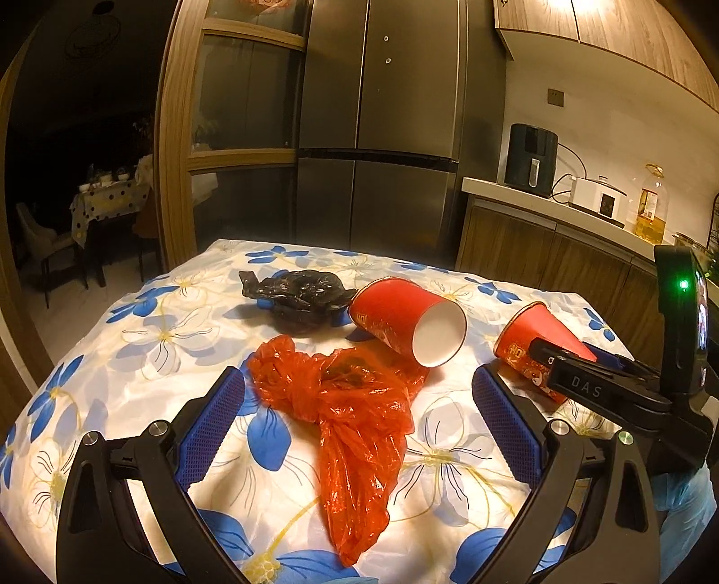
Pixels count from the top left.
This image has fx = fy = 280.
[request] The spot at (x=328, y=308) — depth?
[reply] about 245 mm
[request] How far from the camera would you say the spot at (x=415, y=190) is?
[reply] about 826 mm
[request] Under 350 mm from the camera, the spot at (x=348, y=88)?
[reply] no
